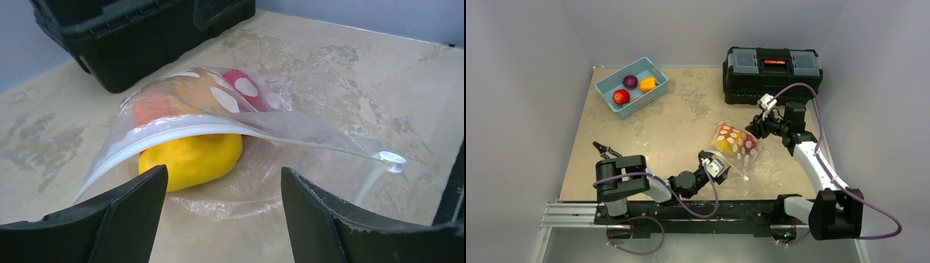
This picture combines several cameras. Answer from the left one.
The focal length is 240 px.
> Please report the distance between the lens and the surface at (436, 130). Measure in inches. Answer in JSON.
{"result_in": 11.2}
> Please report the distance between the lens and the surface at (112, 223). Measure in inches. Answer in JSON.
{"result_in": 3.2}
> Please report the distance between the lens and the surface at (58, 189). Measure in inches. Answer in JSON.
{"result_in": 11.7}
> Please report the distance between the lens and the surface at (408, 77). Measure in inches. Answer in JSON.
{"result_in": 13.9}
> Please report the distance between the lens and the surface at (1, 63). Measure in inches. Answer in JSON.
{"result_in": 18.8}
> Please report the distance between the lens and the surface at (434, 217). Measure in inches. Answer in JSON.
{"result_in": 8.6}
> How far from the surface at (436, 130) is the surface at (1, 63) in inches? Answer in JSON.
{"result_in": 29.9}
